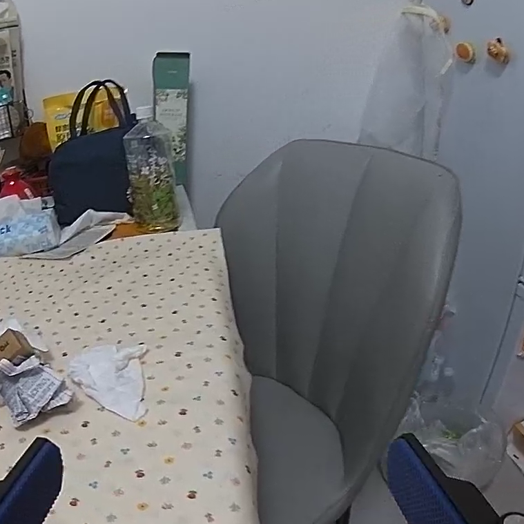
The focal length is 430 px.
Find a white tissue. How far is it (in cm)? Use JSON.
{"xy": [108, 373], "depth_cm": 40.0}
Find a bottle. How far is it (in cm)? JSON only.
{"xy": [146, 143], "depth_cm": 68.7}
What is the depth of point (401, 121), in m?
1.069
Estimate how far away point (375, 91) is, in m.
1.052
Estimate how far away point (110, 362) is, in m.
0.415
